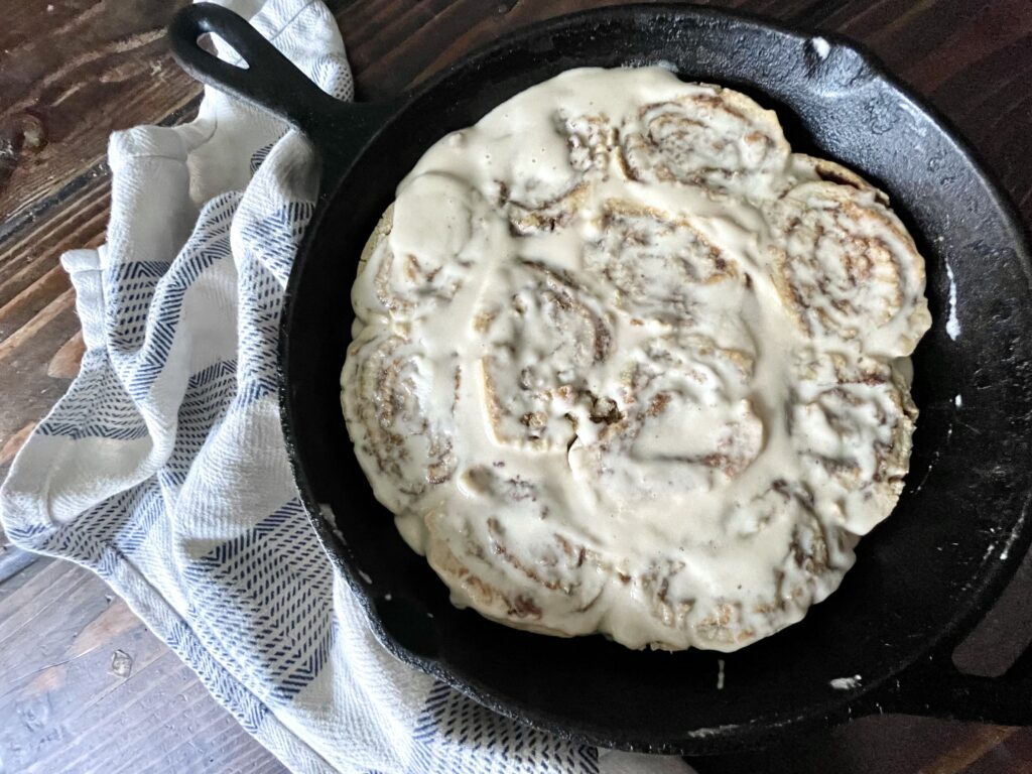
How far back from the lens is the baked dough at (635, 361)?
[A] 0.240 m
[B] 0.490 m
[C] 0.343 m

B

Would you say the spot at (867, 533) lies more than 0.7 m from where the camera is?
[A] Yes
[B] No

B

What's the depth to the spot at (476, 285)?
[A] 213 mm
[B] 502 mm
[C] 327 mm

B

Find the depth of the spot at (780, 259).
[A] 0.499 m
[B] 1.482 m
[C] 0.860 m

A

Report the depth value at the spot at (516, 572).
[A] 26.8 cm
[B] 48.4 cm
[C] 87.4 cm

B

